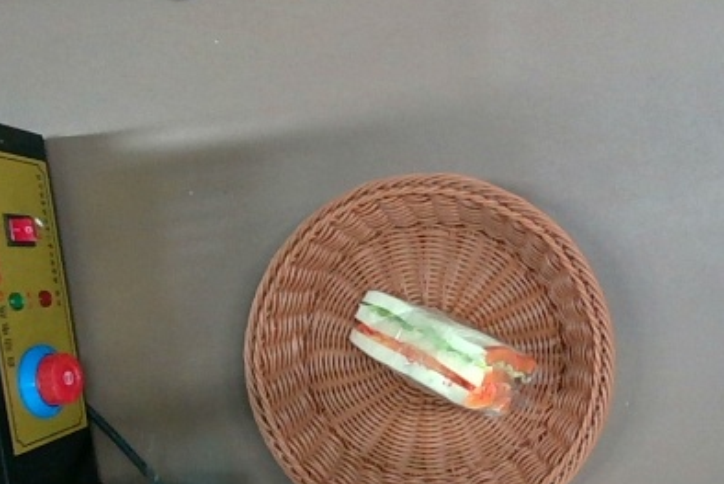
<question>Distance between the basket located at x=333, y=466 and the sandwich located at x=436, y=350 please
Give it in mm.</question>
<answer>I get 156 mm.</answer>
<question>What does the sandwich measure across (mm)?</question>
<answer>Looks like 53 mm.</answer>
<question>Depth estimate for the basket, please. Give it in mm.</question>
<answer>I'd estimate 598 mm.</answer>
